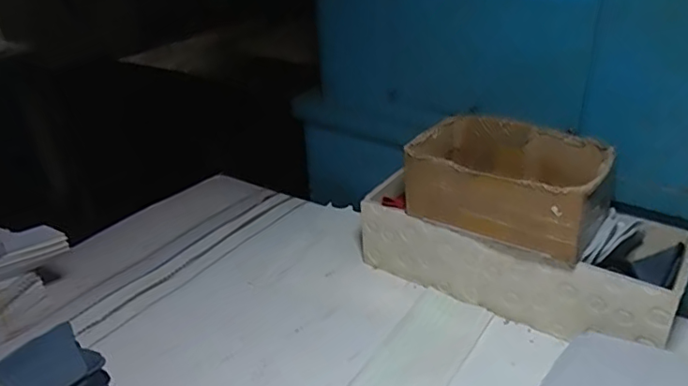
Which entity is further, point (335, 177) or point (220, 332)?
point (335, 177)

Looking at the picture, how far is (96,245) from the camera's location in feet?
2.432

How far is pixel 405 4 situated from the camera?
64.1 centimetres

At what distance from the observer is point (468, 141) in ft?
2.051

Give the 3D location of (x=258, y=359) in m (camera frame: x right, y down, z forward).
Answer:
(-0.085, 0.164, 0.533)

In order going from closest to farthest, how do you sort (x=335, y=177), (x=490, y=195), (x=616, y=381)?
(x=616, y=381), (x=490, y=195), (x=335, y=177)

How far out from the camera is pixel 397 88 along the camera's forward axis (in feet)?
2.412

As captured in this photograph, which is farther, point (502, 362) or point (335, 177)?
point (335, 177)

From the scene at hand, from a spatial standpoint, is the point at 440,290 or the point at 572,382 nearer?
the point at 572,382

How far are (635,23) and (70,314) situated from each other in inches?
25.52

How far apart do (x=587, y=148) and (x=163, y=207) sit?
1.938 feet

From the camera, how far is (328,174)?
2.797 ft

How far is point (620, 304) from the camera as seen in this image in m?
0.487

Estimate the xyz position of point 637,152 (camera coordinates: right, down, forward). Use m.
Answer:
(0.285, -0.039, 0.525)

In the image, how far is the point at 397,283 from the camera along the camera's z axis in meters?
0.630

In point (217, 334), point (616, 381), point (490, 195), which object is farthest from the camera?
point (217, 334)

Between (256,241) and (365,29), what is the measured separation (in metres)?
0.310

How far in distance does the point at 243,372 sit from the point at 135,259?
262mm

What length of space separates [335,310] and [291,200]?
26.8 cm

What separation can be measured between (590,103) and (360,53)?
307 millimetres

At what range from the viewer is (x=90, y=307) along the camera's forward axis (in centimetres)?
61.5

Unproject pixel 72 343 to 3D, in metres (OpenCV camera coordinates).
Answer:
(-0.244, 0.135, 0.486)

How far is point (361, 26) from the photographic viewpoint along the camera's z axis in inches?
27.01
